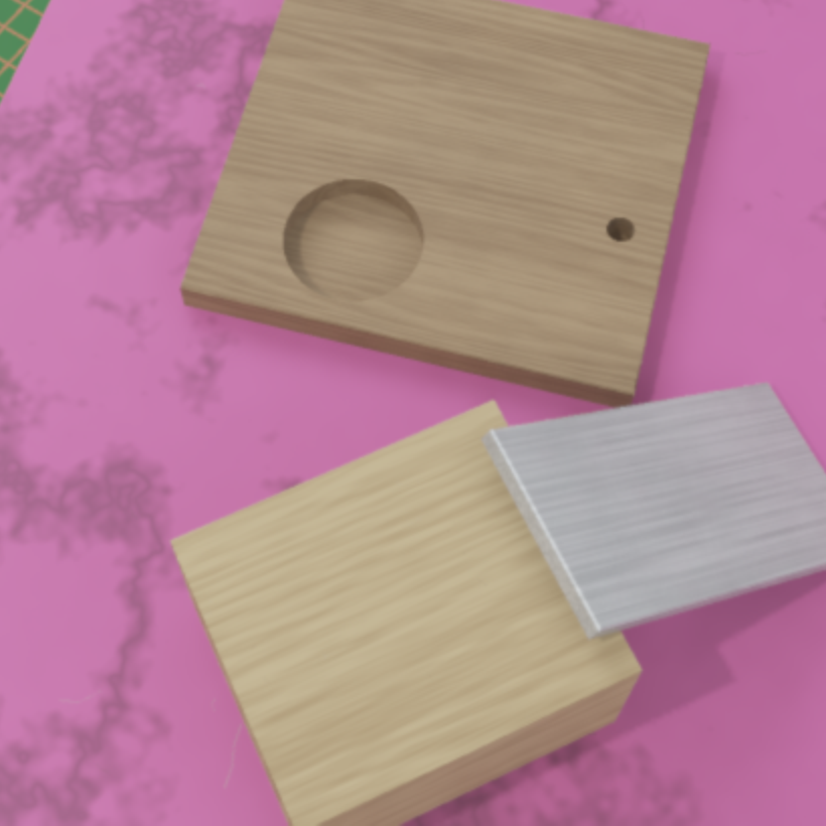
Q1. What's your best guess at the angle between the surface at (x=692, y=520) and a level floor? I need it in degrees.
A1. about 32°

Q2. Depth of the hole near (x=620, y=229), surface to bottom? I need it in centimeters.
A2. about 1.0 cm

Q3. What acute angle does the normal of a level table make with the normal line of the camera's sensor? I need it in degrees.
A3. about 24°

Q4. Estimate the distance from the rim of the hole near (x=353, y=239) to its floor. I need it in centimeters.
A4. about 0.9 cm

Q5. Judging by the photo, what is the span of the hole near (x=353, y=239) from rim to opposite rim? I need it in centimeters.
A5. about 4.3 cm

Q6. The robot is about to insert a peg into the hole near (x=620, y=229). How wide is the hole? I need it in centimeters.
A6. about 0.9 cm

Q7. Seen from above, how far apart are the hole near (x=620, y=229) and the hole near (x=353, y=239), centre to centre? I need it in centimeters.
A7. about 8.1 cm

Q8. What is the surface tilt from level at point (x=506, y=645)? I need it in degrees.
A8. about 0°

